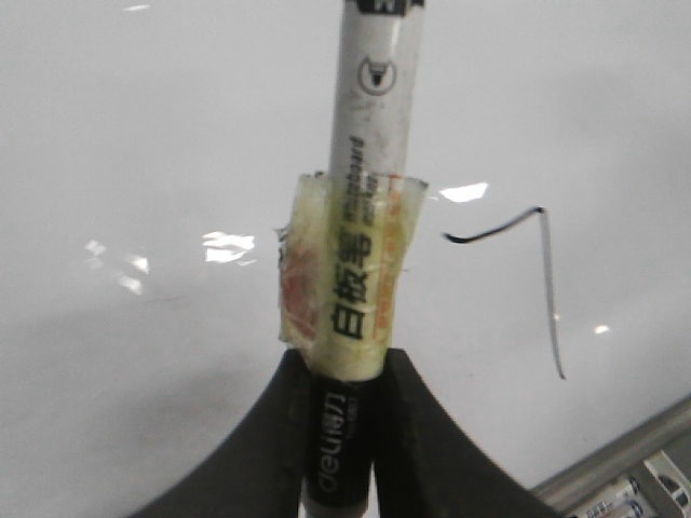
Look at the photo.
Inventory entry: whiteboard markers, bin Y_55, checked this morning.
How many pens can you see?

One

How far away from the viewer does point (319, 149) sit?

21.7cm.

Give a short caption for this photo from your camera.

Gripper holding a marker near a whiteboard

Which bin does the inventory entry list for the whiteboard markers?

Bin Y_55

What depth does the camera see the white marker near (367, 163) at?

9.0cm.

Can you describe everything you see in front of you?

A white and black marker with Chinese lettering and yellowish tape around it is held by dark gripper fingers. Behind it is a glossy white surface with bright reflections and a bent dark line on it. A metallic edge crosses the lower right corner.

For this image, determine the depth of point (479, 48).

25.3cm.

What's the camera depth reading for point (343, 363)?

9.9cm.

